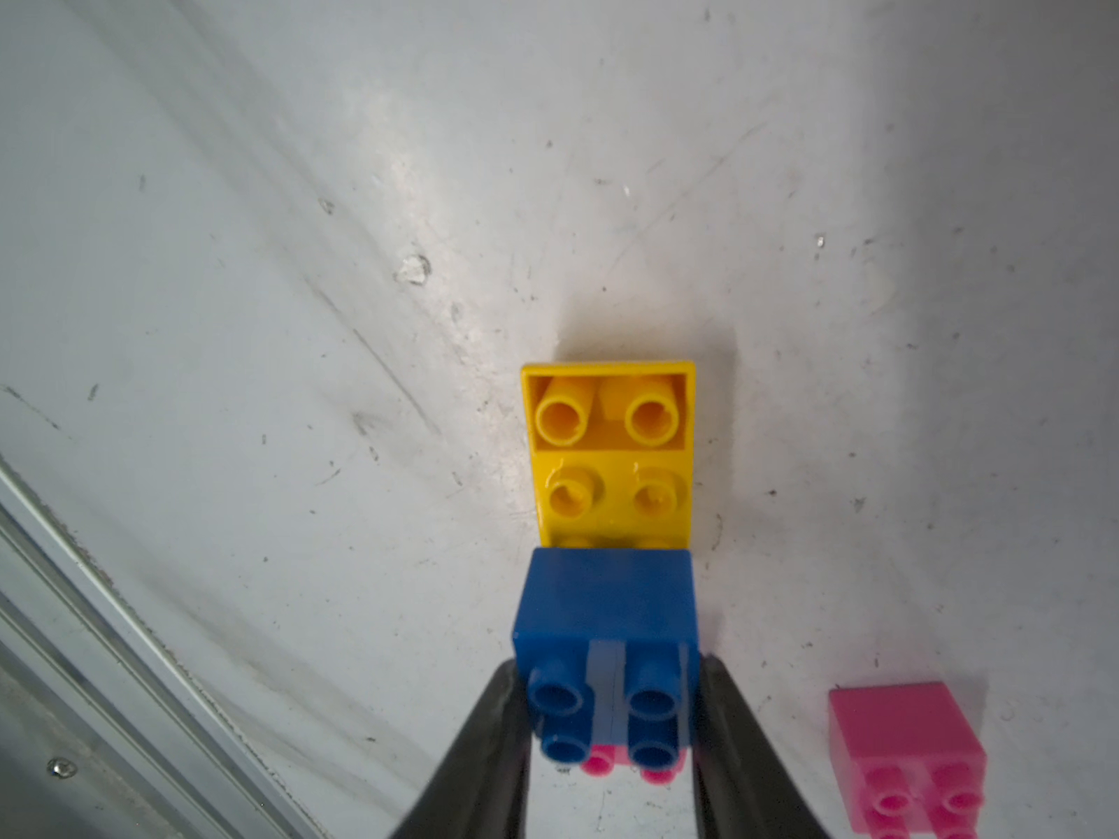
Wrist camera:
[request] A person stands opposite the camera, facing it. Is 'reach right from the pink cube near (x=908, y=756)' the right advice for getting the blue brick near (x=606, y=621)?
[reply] yes
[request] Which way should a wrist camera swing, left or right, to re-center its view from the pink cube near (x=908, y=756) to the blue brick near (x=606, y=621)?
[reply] left
